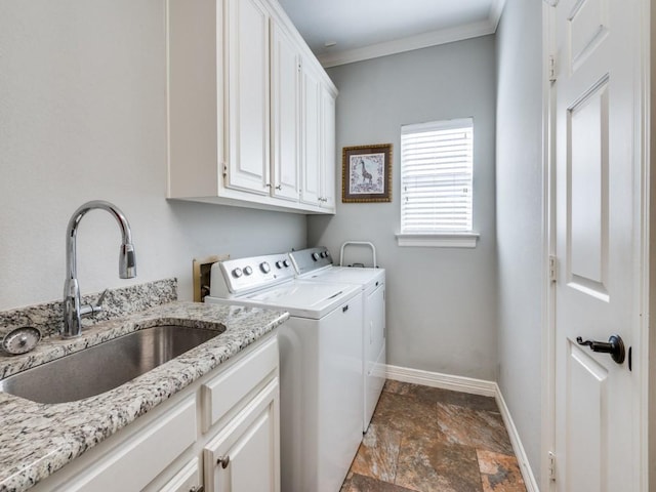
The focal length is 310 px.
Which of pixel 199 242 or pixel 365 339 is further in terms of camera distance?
pixel 365 339

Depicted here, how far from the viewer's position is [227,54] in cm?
132

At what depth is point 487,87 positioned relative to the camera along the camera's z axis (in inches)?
92.6

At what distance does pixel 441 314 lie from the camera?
2.51 metres

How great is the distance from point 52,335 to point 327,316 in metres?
0.93

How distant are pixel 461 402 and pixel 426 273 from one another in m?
0.98

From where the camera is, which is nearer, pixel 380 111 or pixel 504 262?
pixel 504 262

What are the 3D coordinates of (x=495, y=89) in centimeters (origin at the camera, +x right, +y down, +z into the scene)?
(124, -116, 231)

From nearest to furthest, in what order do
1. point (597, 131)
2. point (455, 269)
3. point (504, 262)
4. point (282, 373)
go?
point (597, 131), point (282, 373), point (504, 262), point (455, 269)

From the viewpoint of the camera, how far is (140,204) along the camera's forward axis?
1.29 metres

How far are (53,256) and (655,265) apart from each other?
162cm

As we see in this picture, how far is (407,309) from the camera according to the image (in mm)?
2594

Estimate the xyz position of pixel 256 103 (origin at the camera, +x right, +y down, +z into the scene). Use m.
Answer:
(-0.35, -0.70, 1.53)

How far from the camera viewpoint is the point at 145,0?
1285 millimetres

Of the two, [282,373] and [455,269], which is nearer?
[282,373]

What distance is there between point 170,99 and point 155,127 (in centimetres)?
15

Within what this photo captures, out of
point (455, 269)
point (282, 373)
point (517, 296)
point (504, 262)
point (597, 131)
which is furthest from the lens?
point (455, 269)

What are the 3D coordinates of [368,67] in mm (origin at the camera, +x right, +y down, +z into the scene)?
(345, -1526, 2662)

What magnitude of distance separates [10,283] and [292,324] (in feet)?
2.98

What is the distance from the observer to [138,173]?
50.2 inches

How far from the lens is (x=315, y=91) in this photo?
225 centimetres

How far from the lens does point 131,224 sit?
1246mm

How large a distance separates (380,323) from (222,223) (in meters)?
1.37
